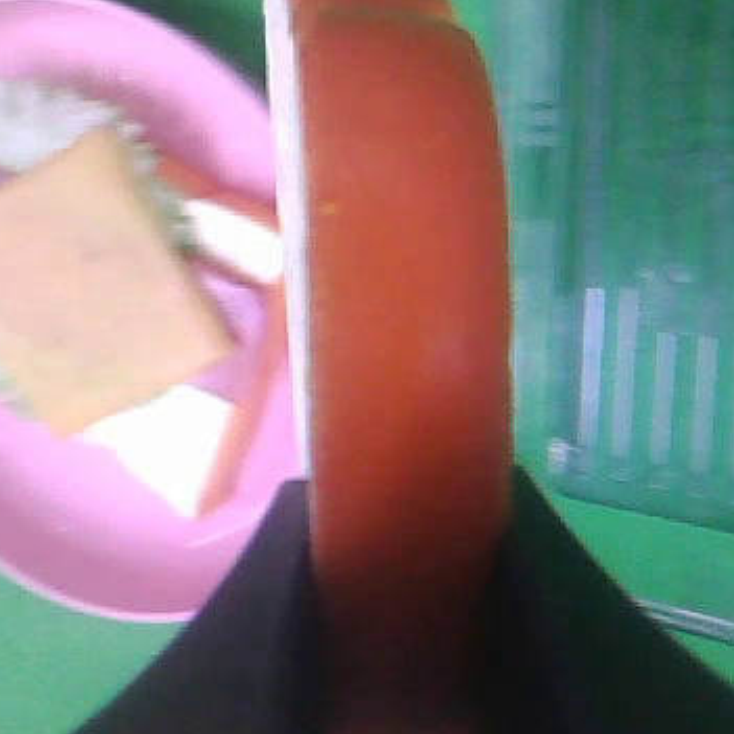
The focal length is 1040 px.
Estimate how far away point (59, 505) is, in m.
0.385
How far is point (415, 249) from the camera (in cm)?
8.8
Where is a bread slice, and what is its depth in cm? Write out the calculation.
Pixel: (84, 304)
Edge pixels: (16, 179), (144, 397)
Apparent span = sqrt((144 - 16)^2 + (397 - 179)^2) = 253 px
True span: about 7.9 cm
Distance from the camera = focal length * true span / apparent span = 1040 * 7.9 / 253 = 32.5 cm
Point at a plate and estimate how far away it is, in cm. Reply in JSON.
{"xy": [42, 505], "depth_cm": 38.6}
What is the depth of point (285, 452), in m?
0.348
